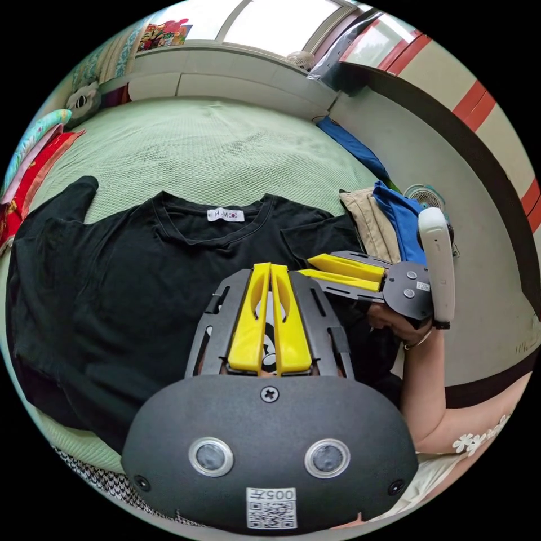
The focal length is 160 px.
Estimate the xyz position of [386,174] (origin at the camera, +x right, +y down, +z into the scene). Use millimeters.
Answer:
(1042, -932, 1063)

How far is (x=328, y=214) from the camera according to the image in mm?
427

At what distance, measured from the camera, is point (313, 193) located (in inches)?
18.43

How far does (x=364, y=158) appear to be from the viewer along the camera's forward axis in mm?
1023

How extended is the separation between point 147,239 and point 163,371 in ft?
0.729

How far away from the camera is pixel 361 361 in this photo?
29.2cm

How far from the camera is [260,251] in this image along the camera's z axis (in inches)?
12.24

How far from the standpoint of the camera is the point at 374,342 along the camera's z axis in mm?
316

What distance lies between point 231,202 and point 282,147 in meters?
0.487

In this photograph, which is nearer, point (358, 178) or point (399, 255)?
point (399, 255)

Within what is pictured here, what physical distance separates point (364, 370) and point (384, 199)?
1.551 ft

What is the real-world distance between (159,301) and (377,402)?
27.5 cm

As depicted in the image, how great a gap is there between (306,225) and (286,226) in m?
0.057

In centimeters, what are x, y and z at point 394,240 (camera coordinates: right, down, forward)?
(34.0, -9.7, 36.5)

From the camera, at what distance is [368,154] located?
40.29 inches

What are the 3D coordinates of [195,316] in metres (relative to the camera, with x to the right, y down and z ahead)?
(-0.122, 0.064, 0.224)

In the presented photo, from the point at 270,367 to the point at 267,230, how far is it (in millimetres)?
270

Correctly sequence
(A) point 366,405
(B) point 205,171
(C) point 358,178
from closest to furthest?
(A) point 366,405
(B) point 205,171
(C) point 358,178

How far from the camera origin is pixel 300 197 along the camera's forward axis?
430 millimetres

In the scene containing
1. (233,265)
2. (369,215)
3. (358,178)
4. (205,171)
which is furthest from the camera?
(358,178)

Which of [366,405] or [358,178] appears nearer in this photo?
[366,405]

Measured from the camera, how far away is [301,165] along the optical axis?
0.534 m
